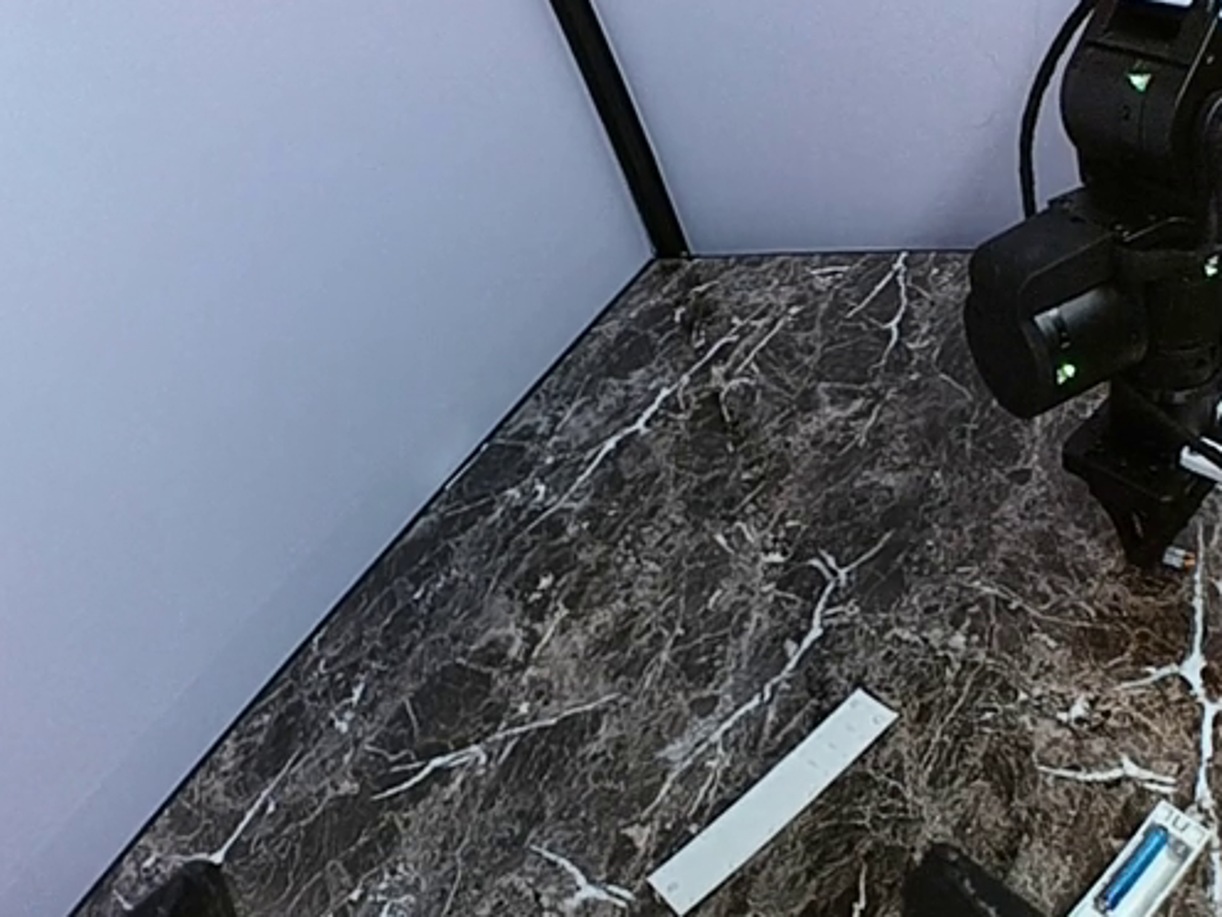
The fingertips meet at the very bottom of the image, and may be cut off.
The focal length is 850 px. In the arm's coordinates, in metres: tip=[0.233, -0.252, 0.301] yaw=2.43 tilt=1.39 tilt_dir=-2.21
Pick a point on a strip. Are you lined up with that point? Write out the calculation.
Strip: pixel (861, 718)
Where the gripper would land if lowered straight down: below the image
Offset right in the image ≈ 0.050 m
Offset up in the image ≈ 0.211 m
Image right, in the arm's axes = (cos(yaw), sin(yaw)) = (cos(2.43), sin(2.43)) = (-0.757, 0.653)
Image up, in the arm's axes = (-sin(yaw), cos(yaw)) = (-0.653, -0.757)
Move = offset right · image right + offset up · image up = 0.050 · (-0.757, 0.653) + 0.211 · (-0.653, -0.757) = (-0.176, -0.127) m
Target = tip + move = (0.233, -0.252) + (-0.176, -0.127) = (0.057, -0.379) m
Distance to move = √((-0.176)² + (-0.127)²) = 0.217 m
Lined up (within 0.02 m)? 0.217 ≥ 0.02, so no
